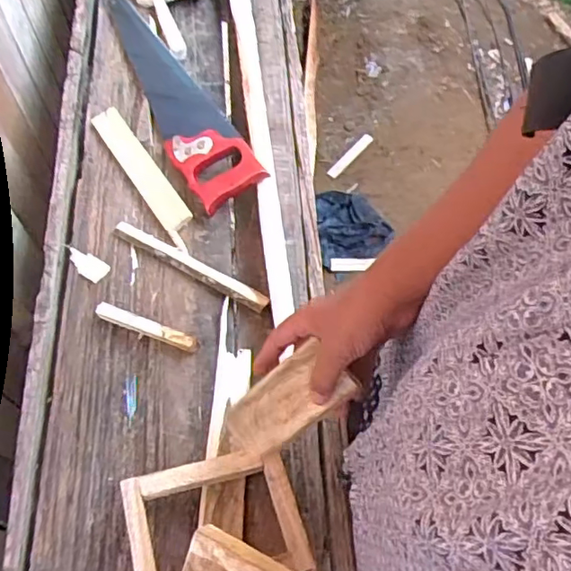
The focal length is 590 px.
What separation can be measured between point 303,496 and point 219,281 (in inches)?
10.18

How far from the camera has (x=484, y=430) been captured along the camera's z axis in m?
0.265

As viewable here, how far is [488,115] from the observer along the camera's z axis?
1.644 m

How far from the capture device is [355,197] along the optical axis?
147.0 centimetres

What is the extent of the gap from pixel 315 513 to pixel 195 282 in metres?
0.293

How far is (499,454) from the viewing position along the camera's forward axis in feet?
0.835

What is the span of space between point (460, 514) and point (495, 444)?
3.5 cm

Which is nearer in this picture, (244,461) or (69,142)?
(244,461)

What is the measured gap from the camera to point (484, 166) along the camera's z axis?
405 mm

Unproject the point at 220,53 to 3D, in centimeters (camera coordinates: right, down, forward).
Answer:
(-10.1, -35.8, 91.1)

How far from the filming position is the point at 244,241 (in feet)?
2.409

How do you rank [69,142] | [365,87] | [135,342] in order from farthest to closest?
[365,87] → [69,142] → [135,342]

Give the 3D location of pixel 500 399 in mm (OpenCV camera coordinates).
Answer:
(93, 49, 254)

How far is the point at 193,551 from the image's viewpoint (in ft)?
1.614

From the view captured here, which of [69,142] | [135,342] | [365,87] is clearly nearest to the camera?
[135,342]

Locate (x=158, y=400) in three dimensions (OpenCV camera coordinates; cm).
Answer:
(-13.7, 12.4, 63.6)

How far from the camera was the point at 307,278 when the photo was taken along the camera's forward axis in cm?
71.1

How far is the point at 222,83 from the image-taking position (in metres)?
0.882

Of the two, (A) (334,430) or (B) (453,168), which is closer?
(A) (334,430)

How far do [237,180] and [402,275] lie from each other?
1.086 feet

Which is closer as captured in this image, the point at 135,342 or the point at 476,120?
the point at 135,342

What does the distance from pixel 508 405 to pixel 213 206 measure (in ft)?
1.765

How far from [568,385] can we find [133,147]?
0.691 metres
